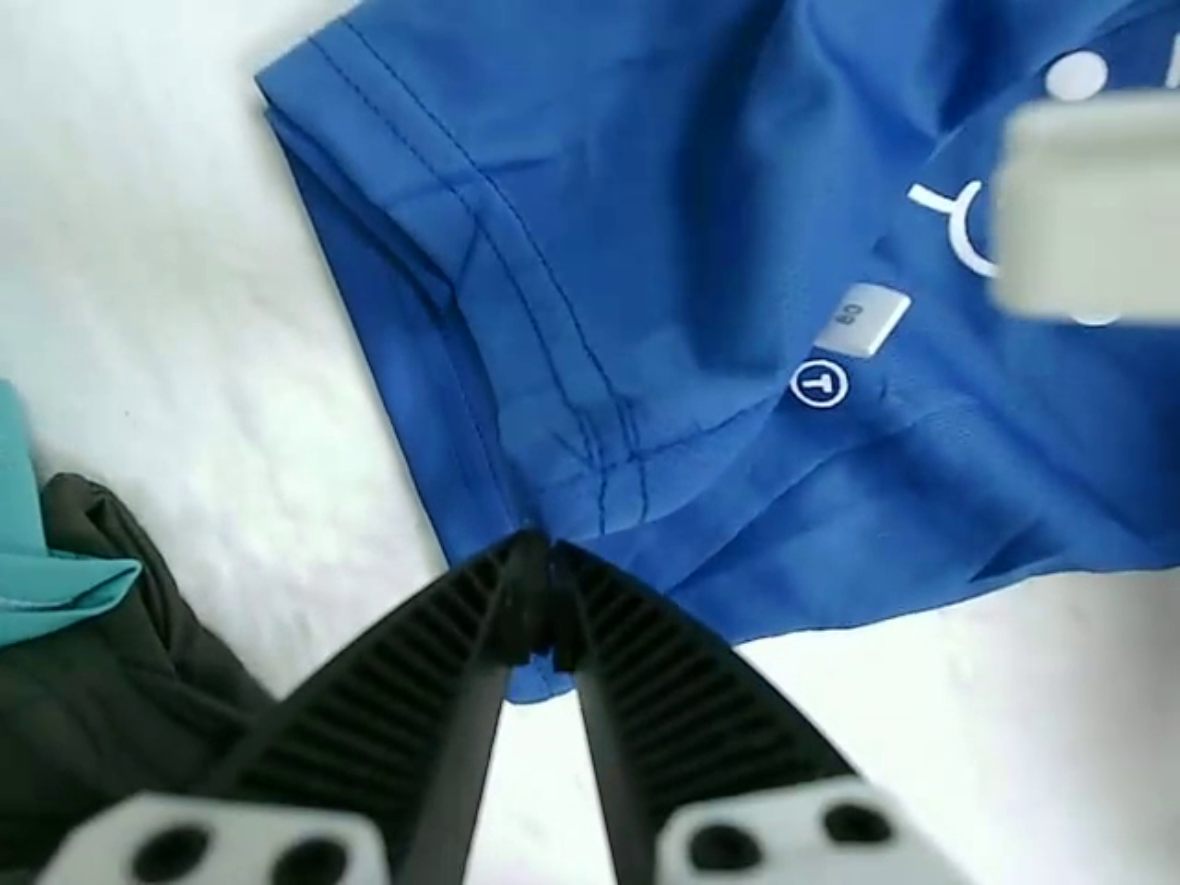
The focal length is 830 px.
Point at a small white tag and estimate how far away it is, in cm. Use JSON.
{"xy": [871, 312], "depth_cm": 19.0}
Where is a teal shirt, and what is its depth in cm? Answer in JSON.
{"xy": [50, 590], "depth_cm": 18.3}
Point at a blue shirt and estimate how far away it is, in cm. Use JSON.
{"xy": [596, 216], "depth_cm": 18.4}
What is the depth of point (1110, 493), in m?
0.200
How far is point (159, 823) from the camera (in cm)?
7.3
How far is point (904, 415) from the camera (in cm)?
19.4
